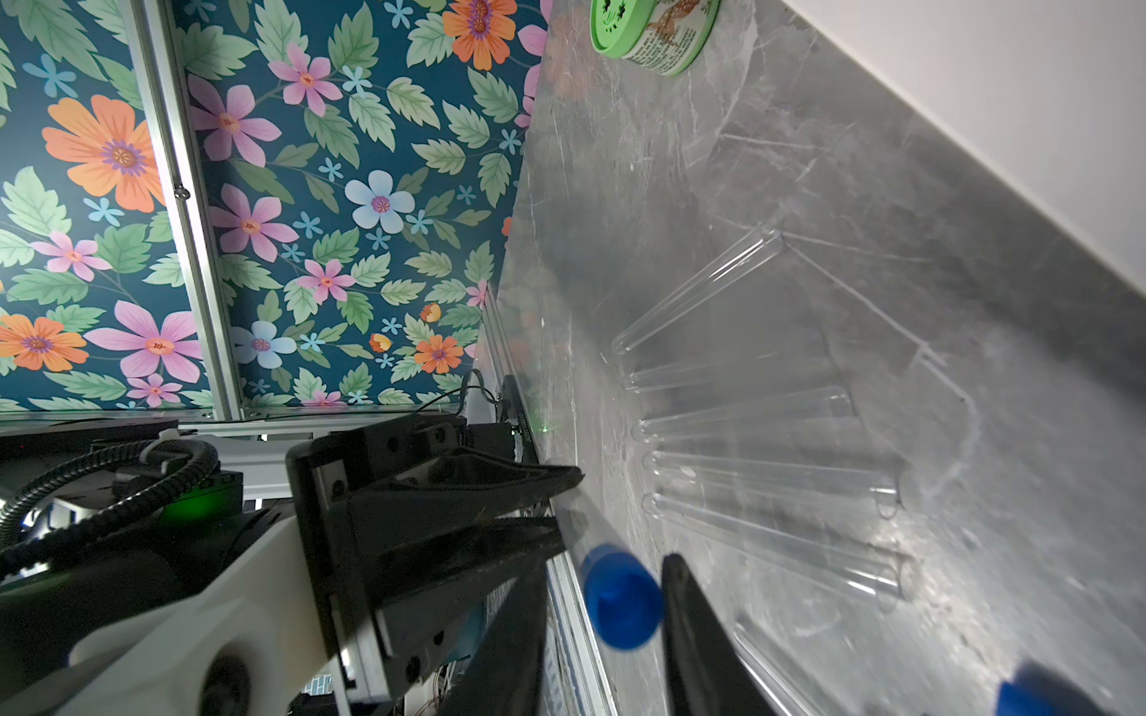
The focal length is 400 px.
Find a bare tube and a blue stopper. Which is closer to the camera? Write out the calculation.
Bare tube: pixel (861, 577), depth ≈ 15.3 cm
Blue stopper: pixel (622, 590), depth ≈ 8.3 cm
Depths: 8.3 < 15.3
Answer: blue stopper
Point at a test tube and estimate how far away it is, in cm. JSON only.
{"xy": [761, 244], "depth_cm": 19.8}
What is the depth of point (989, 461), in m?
0.122
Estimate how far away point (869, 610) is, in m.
0.150
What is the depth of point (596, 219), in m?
0.352
